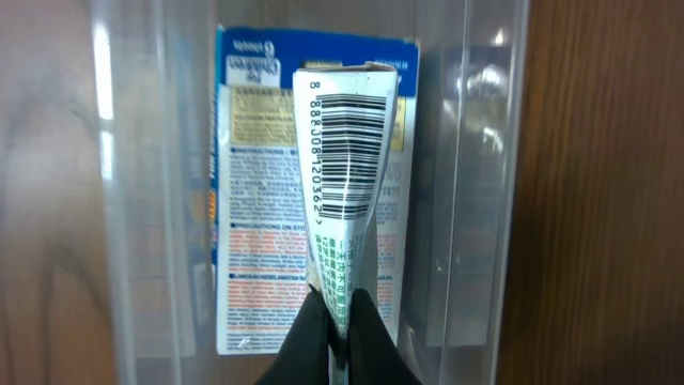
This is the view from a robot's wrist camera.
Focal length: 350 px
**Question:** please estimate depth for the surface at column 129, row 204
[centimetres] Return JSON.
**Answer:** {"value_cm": 20.4}

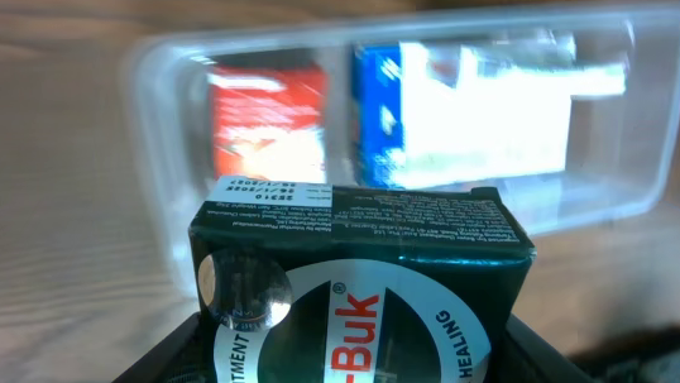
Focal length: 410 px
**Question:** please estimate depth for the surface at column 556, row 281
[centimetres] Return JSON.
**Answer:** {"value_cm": 42.3}

